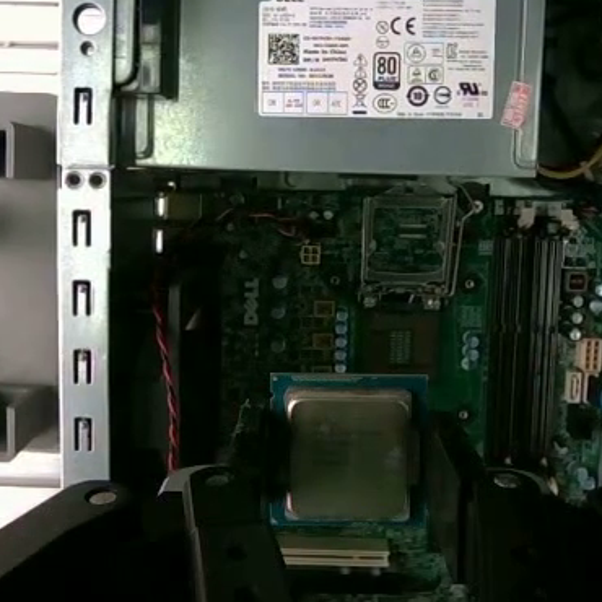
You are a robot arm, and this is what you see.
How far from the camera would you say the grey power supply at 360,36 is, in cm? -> 21.2 centimetres
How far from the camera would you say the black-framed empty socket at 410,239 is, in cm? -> 35.8 centimetres
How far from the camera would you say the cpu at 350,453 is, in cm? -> 15.5 centimetres
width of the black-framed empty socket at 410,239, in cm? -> 5.0 centimetres
